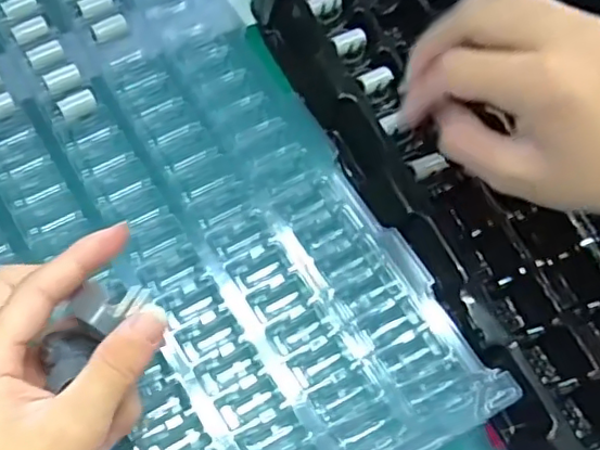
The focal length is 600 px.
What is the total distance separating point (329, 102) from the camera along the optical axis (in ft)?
1.337

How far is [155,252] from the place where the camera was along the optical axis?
0.333 metres

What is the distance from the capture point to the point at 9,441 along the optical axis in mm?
193

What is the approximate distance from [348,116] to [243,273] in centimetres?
12.2

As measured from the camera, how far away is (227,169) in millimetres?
360

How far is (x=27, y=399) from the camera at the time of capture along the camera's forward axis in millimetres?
205

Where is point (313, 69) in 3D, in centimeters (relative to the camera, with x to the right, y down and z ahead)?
(0.2, -9.3, 41.5)

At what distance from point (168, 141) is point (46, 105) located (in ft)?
0.244

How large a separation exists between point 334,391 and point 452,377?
63 millimetres

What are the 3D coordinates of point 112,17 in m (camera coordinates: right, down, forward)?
(-0.119, -0.125, 0.384)

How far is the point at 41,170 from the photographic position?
13.23 inches

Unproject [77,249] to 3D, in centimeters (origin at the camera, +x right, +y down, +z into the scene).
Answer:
(-8.7, 0.9, 22.6)

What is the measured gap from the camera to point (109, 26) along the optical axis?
0.381 metres

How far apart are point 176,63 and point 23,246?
0.156m

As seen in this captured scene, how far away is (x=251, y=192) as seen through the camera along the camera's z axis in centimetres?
35.7

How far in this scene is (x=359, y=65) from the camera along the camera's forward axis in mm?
429

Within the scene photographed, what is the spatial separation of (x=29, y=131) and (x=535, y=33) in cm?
25.6

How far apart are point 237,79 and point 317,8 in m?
0.080
